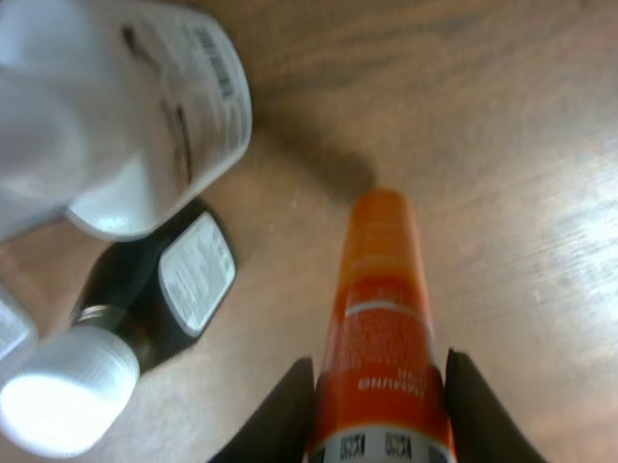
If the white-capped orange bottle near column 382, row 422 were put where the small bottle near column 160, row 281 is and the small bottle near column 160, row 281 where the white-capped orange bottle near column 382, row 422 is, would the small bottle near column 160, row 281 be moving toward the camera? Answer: Yes.
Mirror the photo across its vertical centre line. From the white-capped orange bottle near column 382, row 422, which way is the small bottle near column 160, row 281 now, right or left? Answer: Right.
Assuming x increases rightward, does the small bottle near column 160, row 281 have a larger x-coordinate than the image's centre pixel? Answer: No.
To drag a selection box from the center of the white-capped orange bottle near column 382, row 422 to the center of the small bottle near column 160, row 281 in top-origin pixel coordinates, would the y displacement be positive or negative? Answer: Negative.
